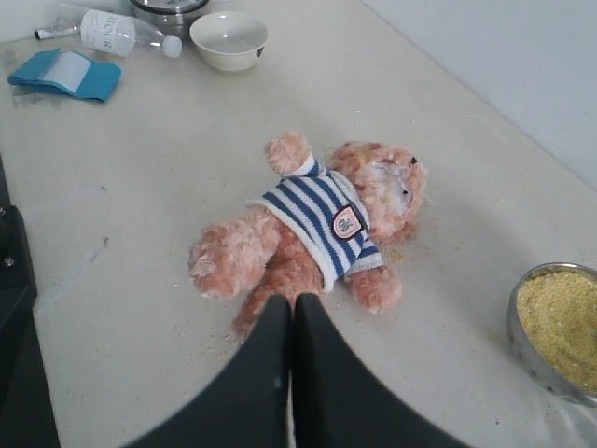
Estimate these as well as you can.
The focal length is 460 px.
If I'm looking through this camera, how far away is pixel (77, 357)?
About 44.6 centimeters.

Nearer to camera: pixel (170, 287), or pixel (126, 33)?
Pixel (170, 287).

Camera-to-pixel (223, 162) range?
About 63.5 centimeters.

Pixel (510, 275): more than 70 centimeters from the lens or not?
Nope.

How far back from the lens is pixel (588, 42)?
About 59.4 centimeters.

